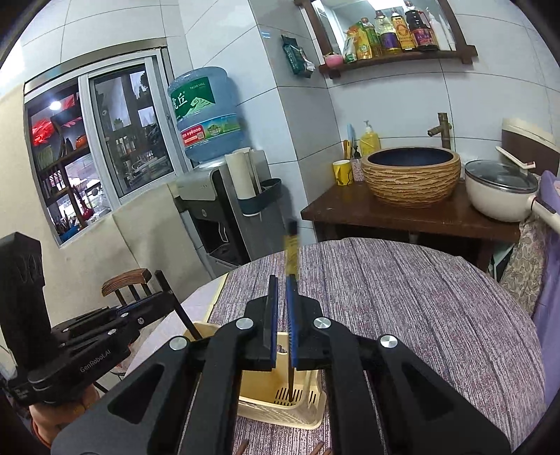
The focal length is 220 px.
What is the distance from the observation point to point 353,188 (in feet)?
2.924

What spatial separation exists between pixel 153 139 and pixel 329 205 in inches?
34.88

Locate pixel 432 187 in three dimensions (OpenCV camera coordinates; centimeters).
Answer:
(44.1, -11.1, 50.8)

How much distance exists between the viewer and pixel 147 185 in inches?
33.94

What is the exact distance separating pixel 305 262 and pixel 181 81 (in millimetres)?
775

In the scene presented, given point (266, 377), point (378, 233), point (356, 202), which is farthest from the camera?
point (356, 202)

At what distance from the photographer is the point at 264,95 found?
28.33 inches

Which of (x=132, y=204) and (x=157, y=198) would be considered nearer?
(x=132, y=204)

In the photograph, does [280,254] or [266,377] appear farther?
[280,254]

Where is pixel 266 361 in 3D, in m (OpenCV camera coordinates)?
(-0.005, 0.049, 0.067)

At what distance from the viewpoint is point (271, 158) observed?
2.839 feet

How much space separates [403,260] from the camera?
0.415 metres

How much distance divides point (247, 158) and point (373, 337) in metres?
0.623

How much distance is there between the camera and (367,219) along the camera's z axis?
64.1 centimetres

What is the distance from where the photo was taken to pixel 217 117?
2.315ft

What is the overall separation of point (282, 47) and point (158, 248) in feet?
3.405

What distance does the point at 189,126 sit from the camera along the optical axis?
2.312 ft
